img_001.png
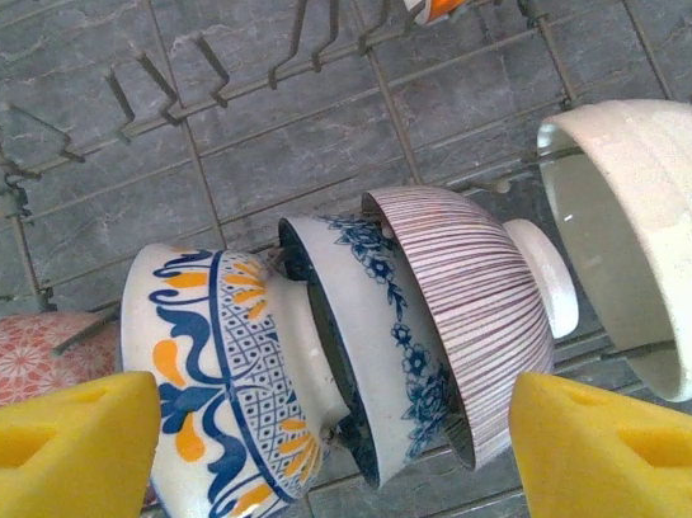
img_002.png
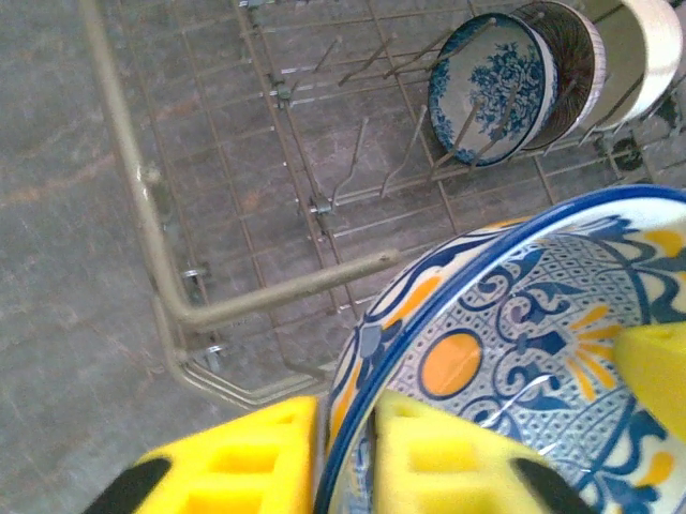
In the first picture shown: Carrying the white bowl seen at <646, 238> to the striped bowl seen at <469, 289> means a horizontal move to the left in the frame.
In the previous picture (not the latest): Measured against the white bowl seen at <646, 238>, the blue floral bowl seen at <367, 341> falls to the left in the image.
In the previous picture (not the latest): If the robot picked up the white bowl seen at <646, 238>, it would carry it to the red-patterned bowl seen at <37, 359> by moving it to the left in the frame.
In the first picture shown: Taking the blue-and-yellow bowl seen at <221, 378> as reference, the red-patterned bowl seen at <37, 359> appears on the left side in the photo.
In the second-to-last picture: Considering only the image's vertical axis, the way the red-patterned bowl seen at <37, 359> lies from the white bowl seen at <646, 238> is down.
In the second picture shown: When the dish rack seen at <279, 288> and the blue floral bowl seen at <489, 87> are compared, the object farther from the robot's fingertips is the blue floral bowl.
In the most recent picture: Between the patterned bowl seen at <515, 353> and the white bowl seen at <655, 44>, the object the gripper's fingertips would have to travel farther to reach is the white bowl.
